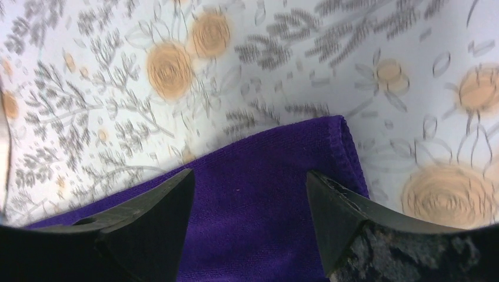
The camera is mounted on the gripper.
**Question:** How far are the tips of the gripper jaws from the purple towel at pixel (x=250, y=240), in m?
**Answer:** 0.057 m

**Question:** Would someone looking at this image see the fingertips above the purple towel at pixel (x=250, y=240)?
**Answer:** yes

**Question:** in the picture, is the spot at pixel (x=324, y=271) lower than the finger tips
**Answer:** yes

